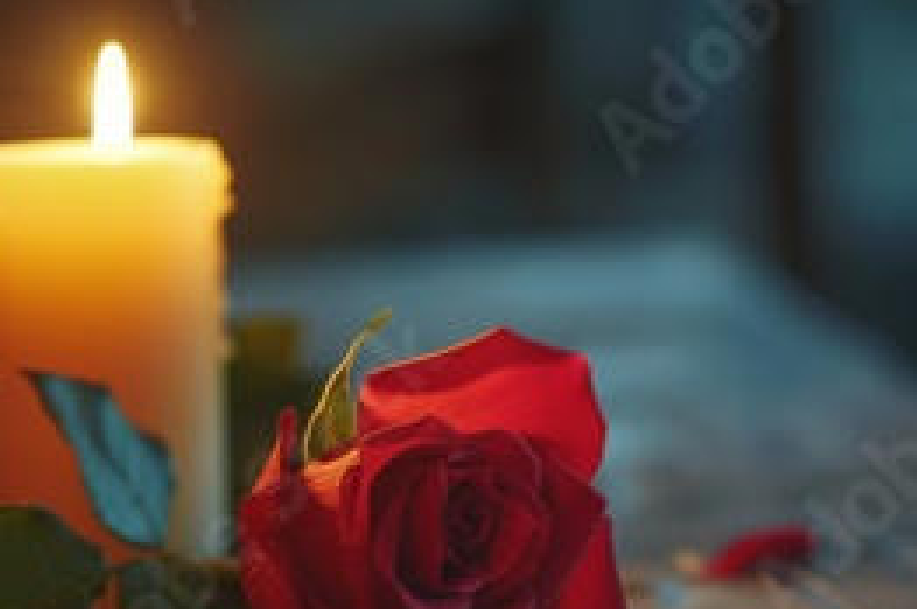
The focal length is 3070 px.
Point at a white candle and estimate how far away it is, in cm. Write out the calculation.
Position in the image: (106, 306)
Endpoints: (106, 47), (120, 547)
Apparent size = sqrt((120 - 106)^2 + (547 - 47)^2) = 500 px
Real size ≈ 11.8 cm
Distance = focal length * real size / apparent size = 3070 * 11.8 / 500 = 72.5 cm
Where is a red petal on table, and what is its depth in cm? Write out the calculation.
Position in the image: (761, 551)
Endpoints: (701, 568), (813, 537)
Apparent size = sqrt((813 - 701)^2 + (568 - 537)^2) = 116 px
Real size ≈ 2.9 cm
Distance = focal length * real size / apparent size = 3070 * 2.9 / 116 = 76.8 cm
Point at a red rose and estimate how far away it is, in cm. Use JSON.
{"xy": [446, 533], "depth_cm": 61.5}
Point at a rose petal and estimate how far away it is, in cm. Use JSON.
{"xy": [306, 565], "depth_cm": 62.0}
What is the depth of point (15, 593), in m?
0.628
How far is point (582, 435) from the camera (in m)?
0.633
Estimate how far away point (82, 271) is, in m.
0.718
